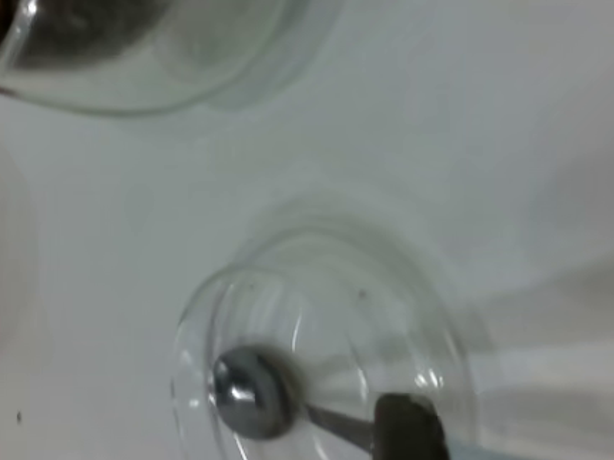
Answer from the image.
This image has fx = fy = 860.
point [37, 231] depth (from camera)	34.0 centimetres
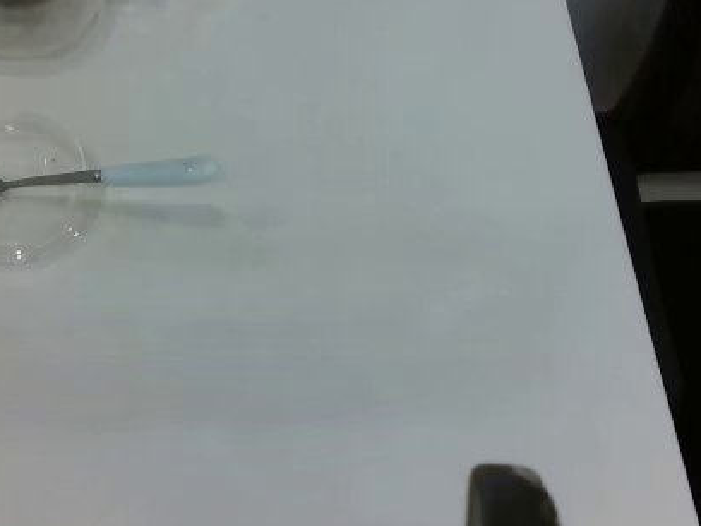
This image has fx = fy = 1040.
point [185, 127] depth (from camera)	56.5 centimetres
